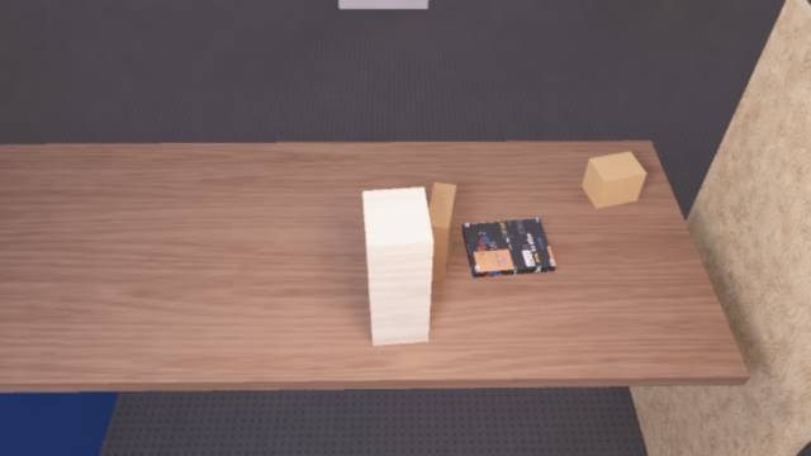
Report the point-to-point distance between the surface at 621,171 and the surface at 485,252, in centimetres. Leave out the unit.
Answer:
30.9
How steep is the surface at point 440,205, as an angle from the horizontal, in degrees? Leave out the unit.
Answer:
0
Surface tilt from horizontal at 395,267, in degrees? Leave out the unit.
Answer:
90
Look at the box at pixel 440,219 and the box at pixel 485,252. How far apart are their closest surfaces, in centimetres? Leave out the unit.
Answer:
2.3
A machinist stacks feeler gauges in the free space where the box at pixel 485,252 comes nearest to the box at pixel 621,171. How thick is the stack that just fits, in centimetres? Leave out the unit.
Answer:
12.5
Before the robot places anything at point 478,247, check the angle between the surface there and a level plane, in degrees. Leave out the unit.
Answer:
0
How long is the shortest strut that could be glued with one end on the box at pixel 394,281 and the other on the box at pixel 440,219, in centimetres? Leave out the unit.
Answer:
1.8
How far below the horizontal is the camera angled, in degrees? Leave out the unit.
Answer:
47
